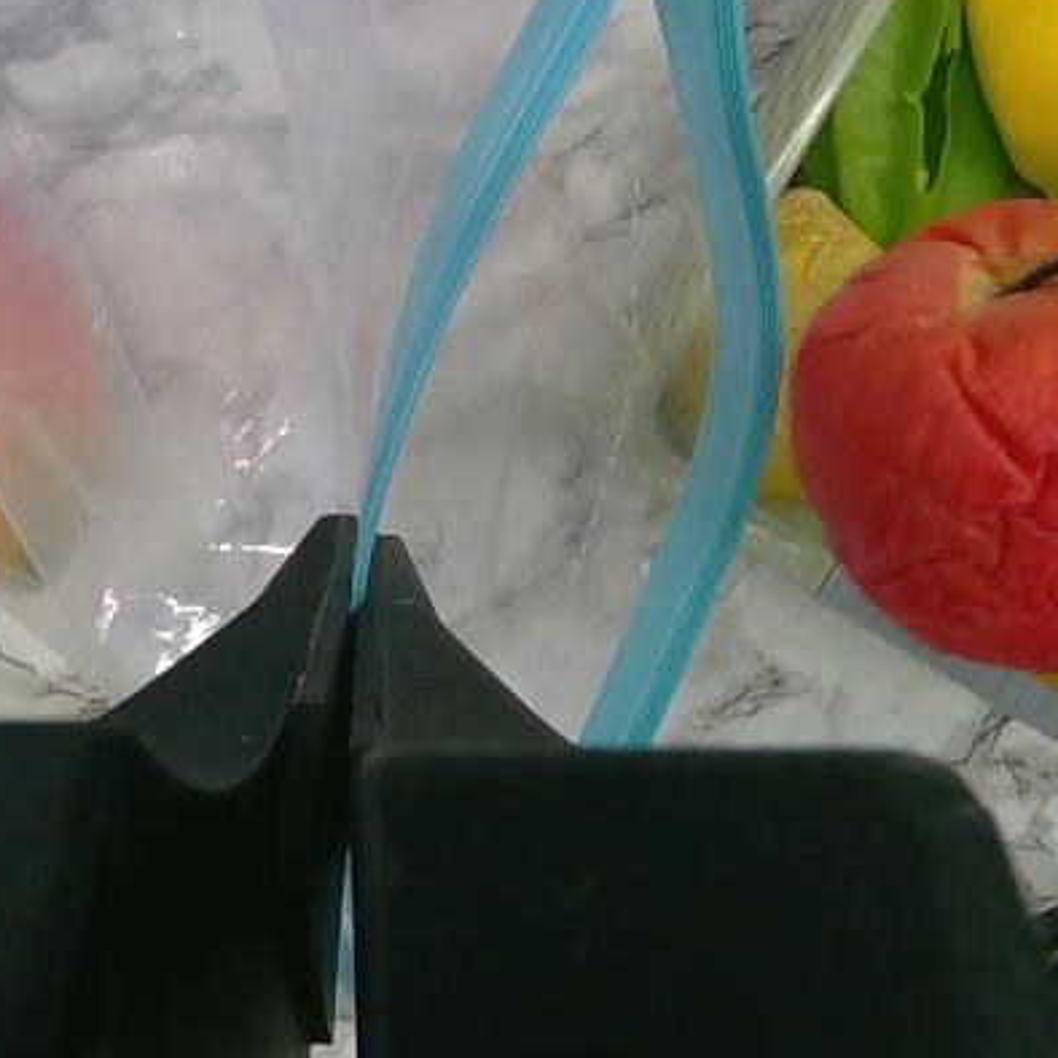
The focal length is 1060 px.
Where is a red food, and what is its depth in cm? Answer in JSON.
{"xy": [1002, 439], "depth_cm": 13.3}
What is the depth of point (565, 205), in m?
0.33
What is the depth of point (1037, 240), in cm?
15.1
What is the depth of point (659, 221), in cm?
33.4
